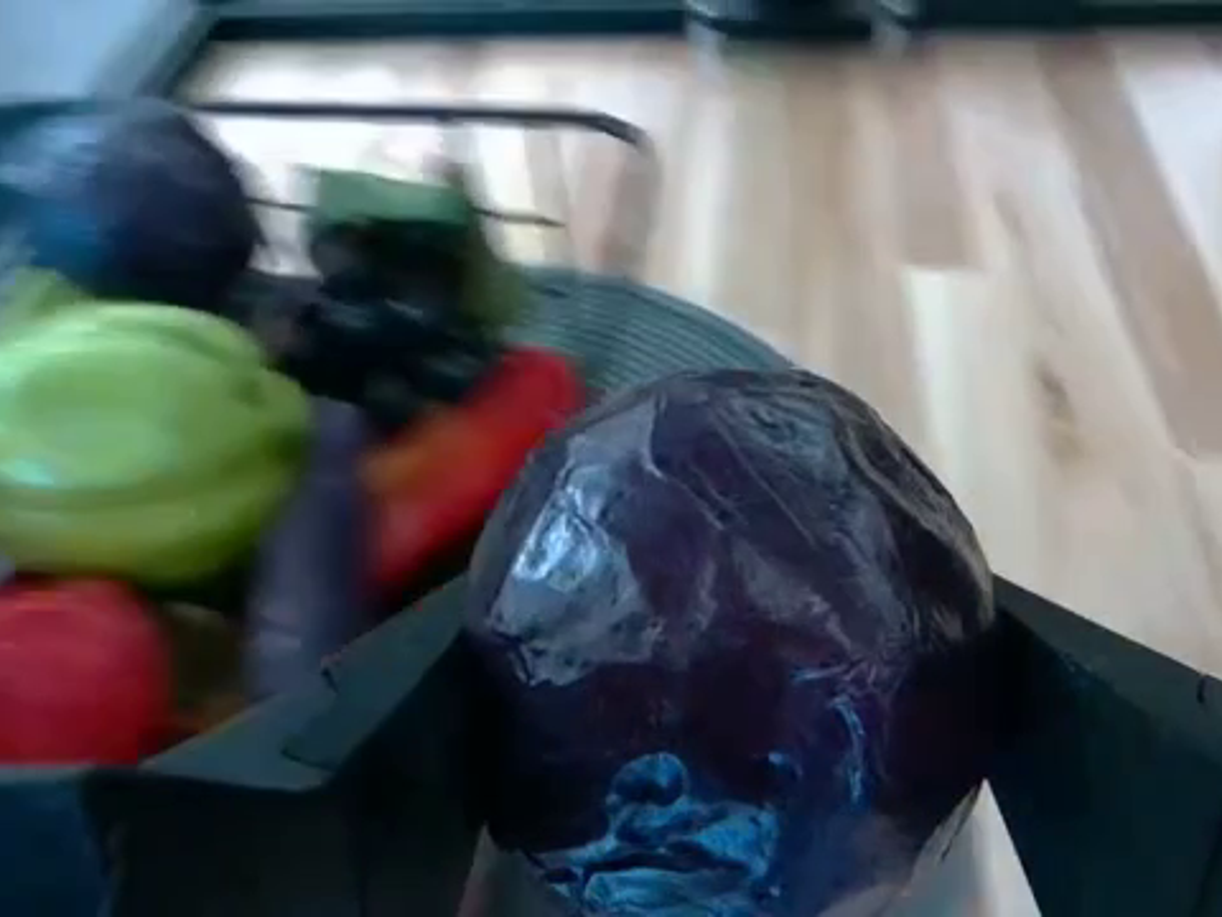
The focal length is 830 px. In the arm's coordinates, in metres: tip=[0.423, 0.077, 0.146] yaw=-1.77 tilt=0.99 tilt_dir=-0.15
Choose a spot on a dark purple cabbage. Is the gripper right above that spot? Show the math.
Dark purple cabbage: pixel (729, 635)
Spot straight below the gripper: (748, 610)
Gap right in the image: about -0.003 m
Gap up in the image: about -0.018 m
Image right, in the arm's axes = (cos(yaw), sin(yaw)) = (cos(-1.77), sin(-1.77)) = (-0.198, -0.980)
Image up, in the arm's axes = (-sin(yaw), cos(yaw)) = (0.980, -0.198)
Move = gap right * image right + gap up * image up = -0.003 * (-0.198, -0.980) + (-0.018) * (0.980, -0.198) = (-0.017, 0.007) m
Target = tip + move = (0.423, 0.077) + (-0.017, 0.007) = (0.406, 0.084) m
Length of the move = sqrt((-0.017)^2 + 0.007^2) = 0.018 m
Lined up (within 0.02 m)? 0.018 < 0.02, so yes
